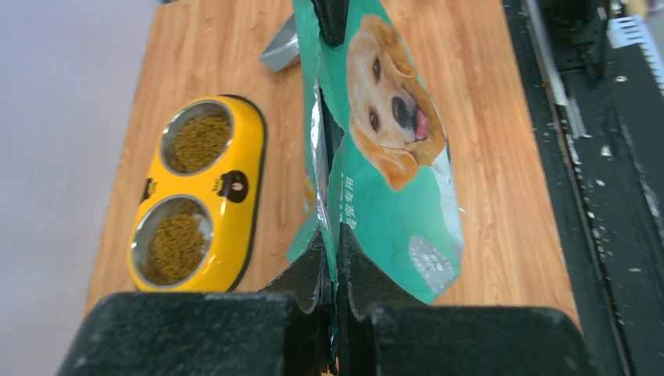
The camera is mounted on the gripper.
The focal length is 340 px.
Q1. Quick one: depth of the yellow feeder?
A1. 19.6 in.

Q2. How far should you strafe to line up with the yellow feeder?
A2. Left: 7.2 in.

